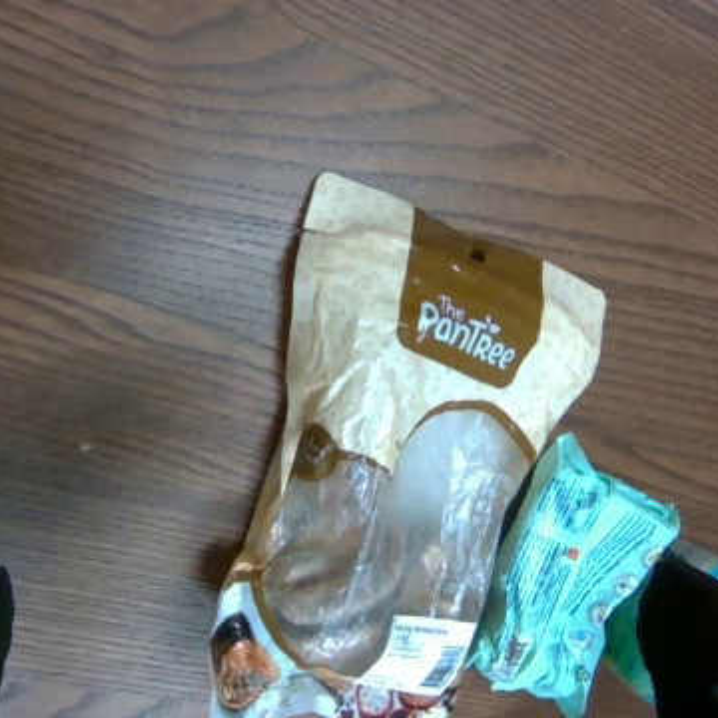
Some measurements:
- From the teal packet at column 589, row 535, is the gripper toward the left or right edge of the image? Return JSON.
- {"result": "left"}
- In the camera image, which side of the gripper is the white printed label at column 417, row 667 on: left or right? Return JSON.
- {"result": "right"}
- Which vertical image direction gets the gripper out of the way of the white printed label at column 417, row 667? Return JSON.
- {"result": "up"}
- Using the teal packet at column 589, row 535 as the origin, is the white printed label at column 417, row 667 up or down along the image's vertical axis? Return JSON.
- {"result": "down"}
